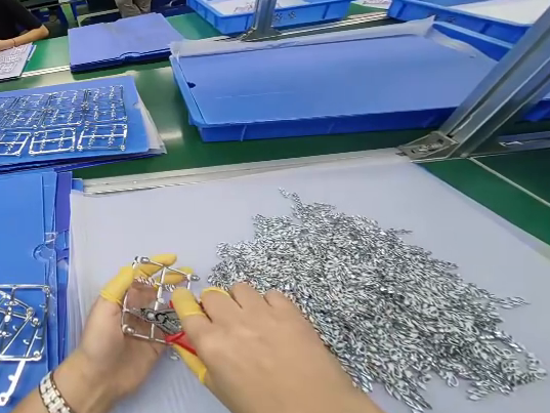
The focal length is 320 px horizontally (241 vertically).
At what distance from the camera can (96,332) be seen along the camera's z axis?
0.282 metres

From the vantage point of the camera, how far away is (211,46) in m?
0.742

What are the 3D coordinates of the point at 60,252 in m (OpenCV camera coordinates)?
(-0.248, 0.099, 0.390)

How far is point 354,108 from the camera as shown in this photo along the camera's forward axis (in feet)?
2.181

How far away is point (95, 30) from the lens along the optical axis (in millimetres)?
884

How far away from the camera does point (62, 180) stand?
1.505 ft

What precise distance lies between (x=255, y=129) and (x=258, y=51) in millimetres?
337

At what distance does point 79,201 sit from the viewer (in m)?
0.442

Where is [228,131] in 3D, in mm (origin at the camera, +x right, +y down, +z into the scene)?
(-55, -161, 593)

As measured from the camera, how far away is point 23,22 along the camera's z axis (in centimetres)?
89.4

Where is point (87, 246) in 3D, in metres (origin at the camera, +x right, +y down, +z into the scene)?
(-0.219, 0.089, 0.410)

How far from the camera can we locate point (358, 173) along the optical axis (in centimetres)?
63.0

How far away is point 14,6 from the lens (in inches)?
31.48
